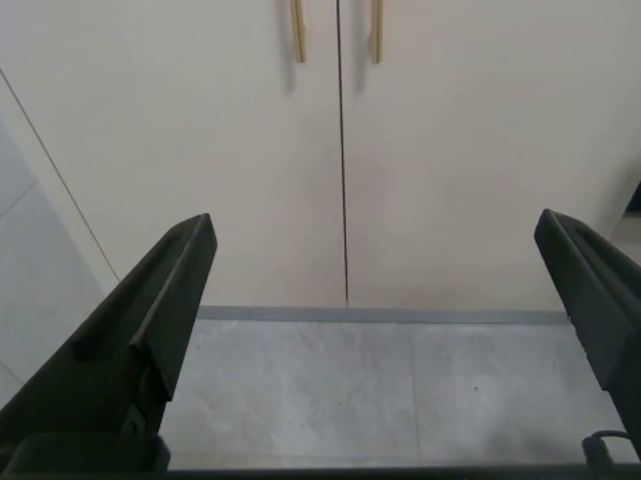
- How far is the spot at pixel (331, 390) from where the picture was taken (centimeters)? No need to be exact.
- Close to 76 centimeters.
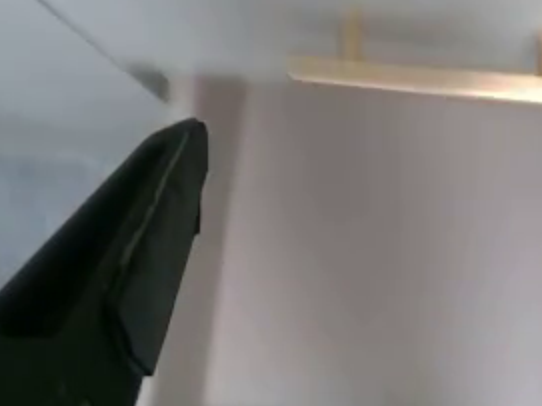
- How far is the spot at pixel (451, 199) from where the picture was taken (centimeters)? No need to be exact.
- Close to 54 centimeters.
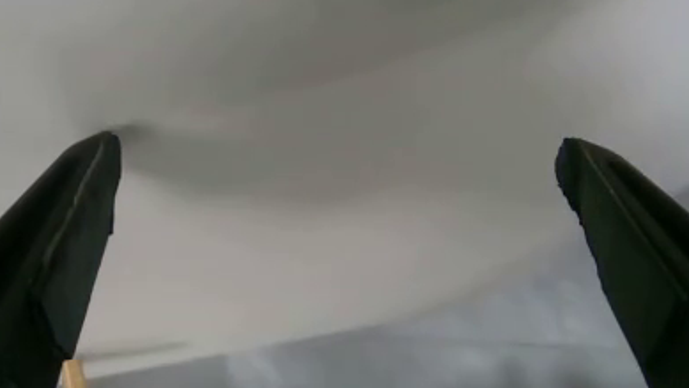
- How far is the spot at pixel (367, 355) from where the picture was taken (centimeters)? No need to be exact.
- Close to 82 centimeters.
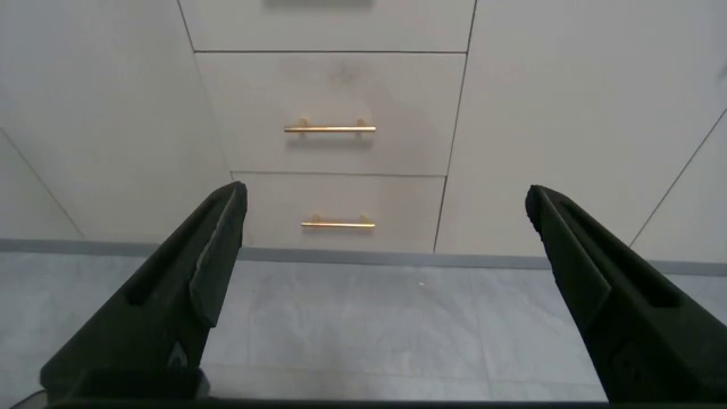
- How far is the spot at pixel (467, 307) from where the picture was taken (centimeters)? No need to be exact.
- Close to 79 centimeters.
